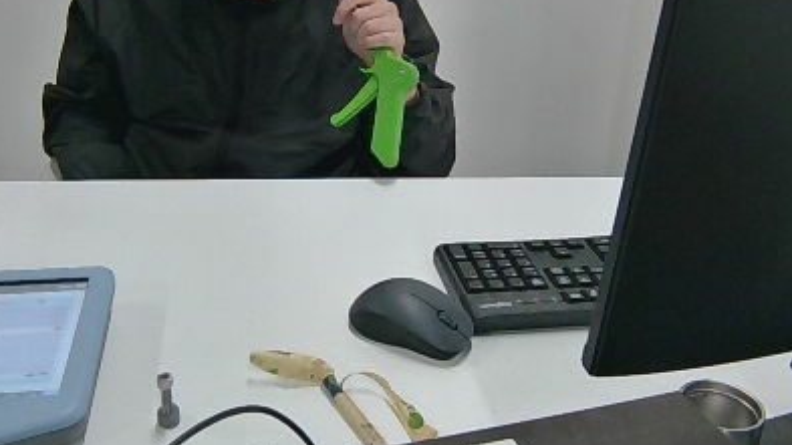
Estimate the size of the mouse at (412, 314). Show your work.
True span: about 10.1 cm
Endpoints: (357, 298), (472, 333)
Apparent span = sqrt((472 - 357)^2 + (333 - 298)^2) = 120 px
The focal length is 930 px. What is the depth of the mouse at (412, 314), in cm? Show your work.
Distance from the camera = focal length * true span / apparent span = 930 * 10.1 / 120 = 78.3 cm
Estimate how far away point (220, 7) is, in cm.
129.7
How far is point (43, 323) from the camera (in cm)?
72.9
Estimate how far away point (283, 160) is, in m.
1.275
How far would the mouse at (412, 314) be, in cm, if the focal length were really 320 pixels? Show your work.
Distance from the camera = focal length * true span / apparent span = 320 * 10.1 / 120 = 26.9 cm
